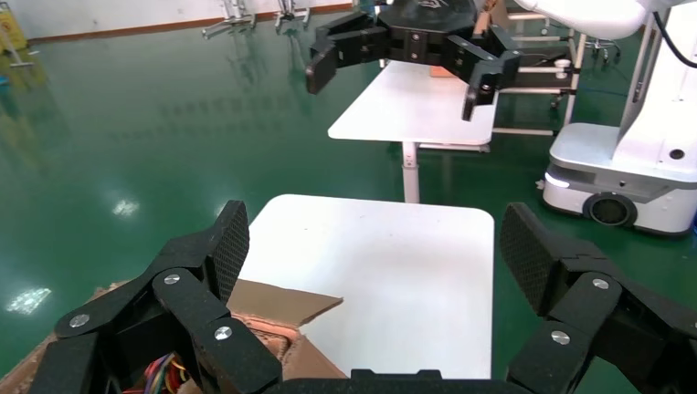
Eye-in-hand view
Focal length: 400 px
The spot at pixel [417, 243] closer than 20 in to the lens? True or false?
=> false
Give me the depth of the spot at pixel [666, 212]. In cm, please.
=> about 156.6 cm
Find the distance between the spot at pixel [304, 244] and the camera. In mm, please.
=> about 890 mm
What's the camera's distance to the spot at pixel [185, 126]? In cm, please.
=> about 304.3 cm
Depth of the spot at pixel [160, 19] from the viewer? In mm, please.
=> about 5353 mm
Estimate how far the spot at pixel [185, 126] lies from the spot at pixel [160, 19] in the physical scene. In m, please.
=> about 3.241 m
